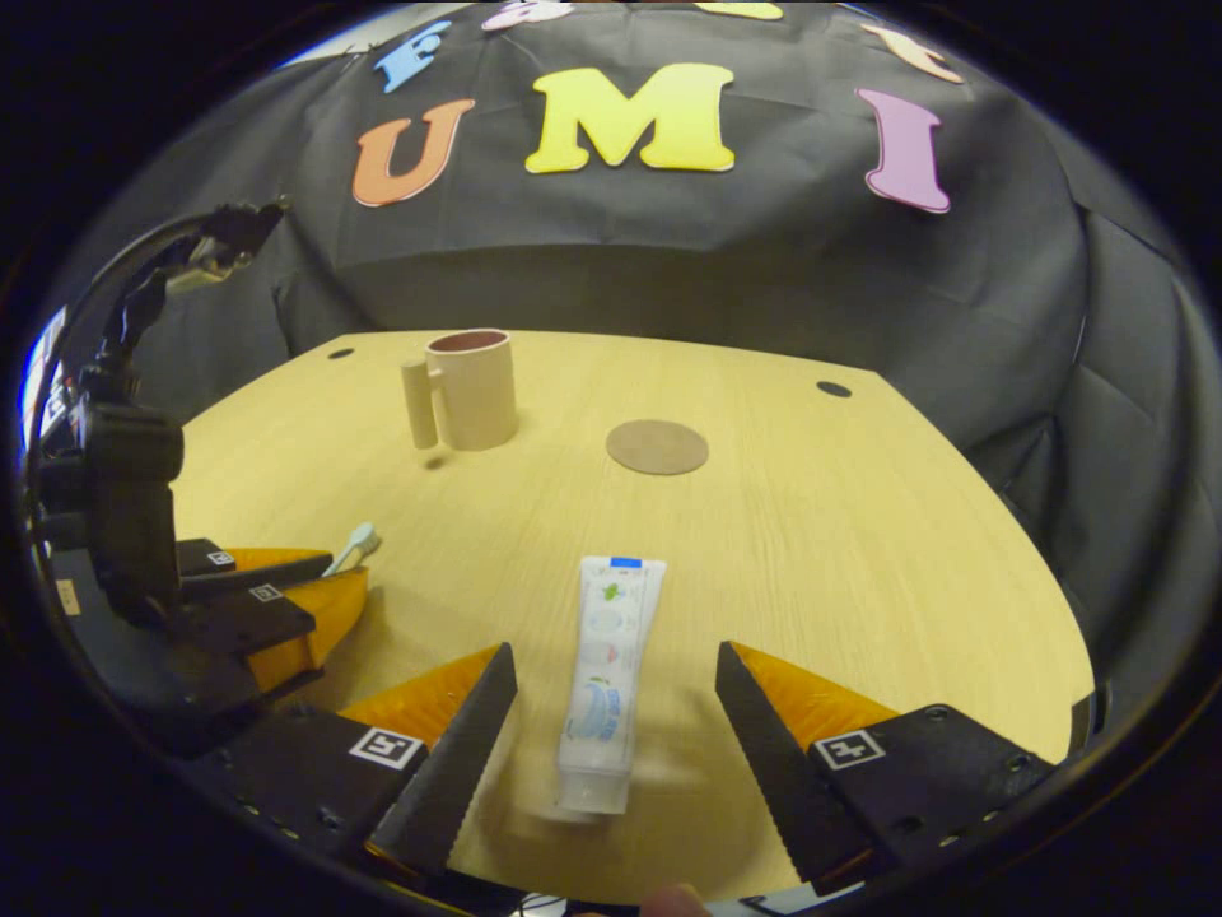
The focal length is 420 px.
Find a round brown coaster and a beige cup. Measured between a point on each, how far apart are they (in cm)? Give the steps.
Round brown coaster: at (657, 447), depth ≈ 36.9 cm
Beige cup: at (470, 389), depth ≈ 32.2 cm
Gap in the image plane ≈ 16.5 cm
Depth gap = 36.9 - 32.2 = 4.7 cm
Total distance = √(gap in the image plane² + depth gap²) = √(16.5² + 4.7²) = 17.2 cm
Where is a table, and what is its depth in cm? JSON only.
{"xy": [890, 548], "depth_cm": 25.9}
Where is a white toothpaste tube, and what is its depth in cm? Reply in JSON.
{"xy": [610, 662], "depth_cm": 18.2}
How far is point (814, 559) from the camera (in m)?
0.254
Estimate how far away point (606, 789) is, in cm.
12.8
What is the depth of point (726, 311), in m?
0.610
